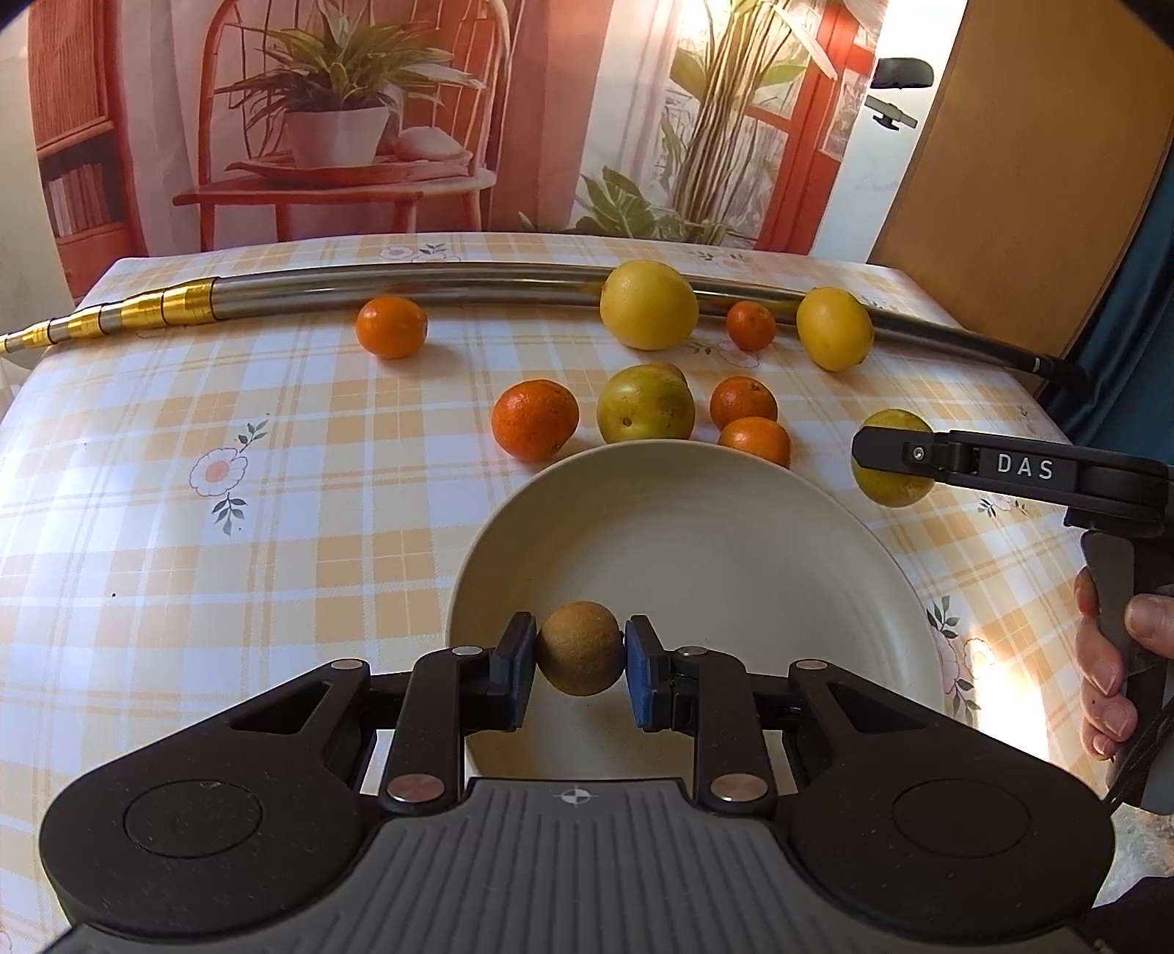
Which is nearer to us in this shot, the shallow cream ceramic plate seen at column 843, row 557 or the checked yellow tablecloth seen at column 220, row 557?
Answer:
checked yellow tablecloth
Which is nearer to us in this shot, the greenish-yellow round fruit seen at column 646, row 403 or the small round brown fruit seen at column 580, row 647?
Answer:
small round brown fruit
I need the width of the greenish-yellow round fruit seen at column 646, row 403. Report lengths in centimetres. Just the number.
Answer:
4.5
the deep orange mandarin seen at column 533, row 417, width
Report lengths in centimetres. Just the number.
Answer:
3.5
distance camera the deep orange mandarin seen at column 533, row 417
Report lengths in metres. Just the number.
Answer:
0.234
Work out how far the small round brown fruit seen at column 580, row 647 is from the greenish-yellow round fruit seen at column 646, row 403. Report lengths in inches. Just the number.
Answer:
5.3
